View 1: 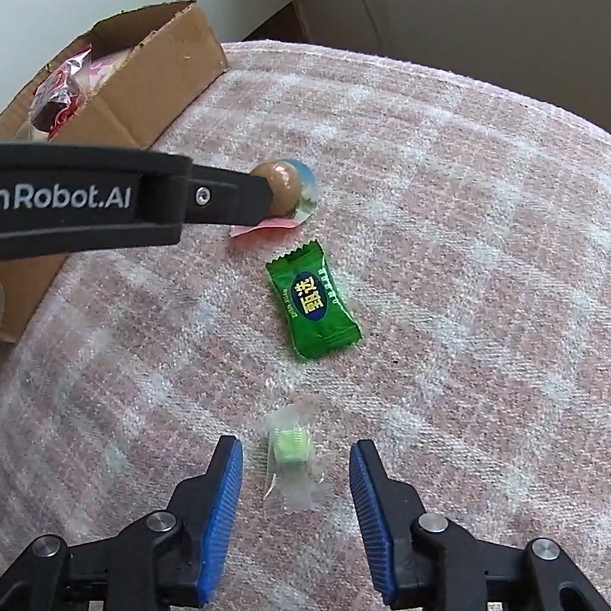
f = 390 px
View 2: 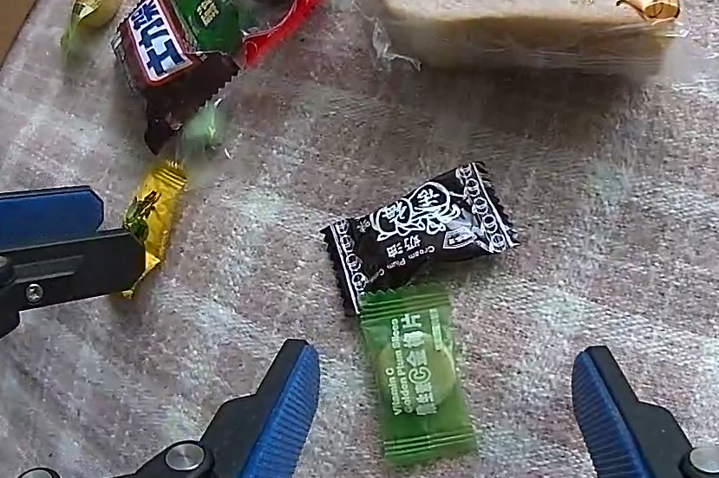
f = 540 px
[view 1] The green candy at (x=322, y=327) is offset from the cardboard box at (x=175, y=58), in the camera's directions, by 8.4 cm right, 17.5 cm down and 3.8 cm back.
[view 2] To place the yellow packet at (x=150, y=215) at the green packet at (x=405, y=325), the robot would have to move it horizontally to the right in the image.
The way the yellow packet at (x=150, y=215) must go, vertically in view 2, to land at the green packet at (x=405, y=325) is down.
